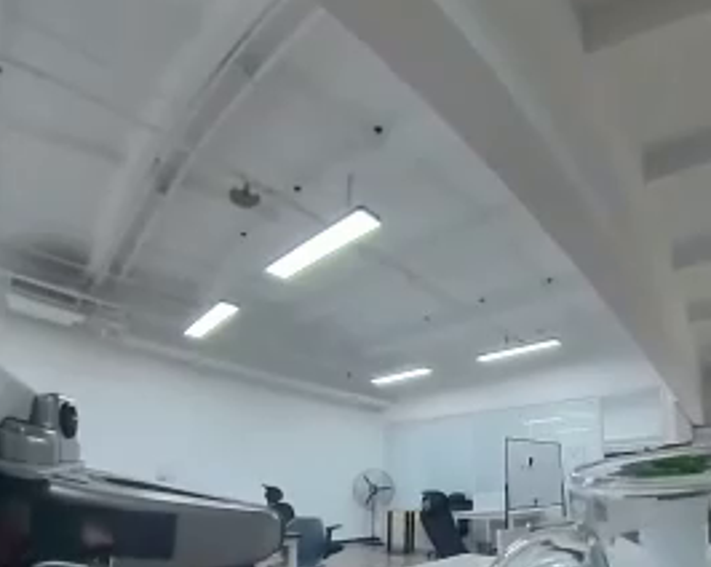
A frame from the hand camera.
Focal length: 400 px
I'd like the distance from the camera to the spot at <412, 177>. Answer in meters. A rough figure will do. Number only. 3.9
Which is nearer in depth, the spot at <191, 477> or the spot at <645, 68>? spot at <645, 68>
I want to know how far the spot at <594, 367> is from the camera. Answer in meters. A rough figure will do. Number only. 5.6
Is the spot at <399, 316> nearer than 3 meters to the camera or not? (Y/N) N
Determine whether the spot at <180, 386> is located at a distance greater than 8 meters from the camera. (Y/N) N
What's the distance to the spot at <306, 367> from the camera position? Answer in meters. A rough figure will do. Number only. 6.9
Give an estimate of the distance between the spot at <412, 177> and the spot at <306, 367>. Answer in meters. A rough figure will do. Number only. 4.1
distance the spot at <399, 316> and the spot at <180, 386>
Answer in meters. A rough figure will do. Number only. 3.6
